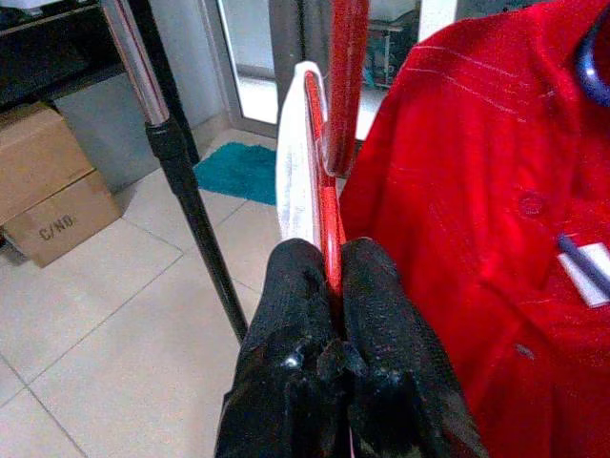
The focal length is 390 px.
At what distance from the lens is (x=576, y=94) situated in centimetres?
21.1

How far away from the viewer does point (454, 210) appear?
25.9 cm

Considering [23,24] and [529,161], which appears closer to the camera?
[529,161]

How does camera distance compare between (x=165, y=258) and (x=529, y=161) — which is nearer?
(x=529, y=161)

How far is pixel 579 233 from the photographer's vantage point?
0.229 metres

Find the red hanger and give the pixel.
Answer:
(325,182)

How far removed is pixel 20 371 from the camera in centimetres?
99.1

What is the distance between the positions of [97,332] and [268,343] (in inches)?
45.80

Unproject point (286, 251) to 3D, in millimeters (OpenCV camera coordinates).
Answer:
(-5, 6, 86)

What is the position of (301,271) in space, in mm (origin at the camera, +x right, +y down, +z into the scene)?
(-1, 10, 78)

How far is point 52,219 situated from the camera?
4.038ft

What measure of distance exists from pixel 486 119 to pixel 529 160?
35mm

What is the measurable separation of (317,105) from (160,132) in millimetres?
236

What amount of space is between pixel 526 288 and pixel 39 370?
1.163m

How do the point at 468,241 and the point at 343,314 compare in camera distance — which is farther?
the point at 468,241

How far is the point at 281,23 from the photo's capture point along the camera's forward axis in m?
1.047

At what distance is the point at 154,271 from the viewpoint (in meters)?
1.176

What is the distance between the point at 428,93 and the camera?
0.252 metres
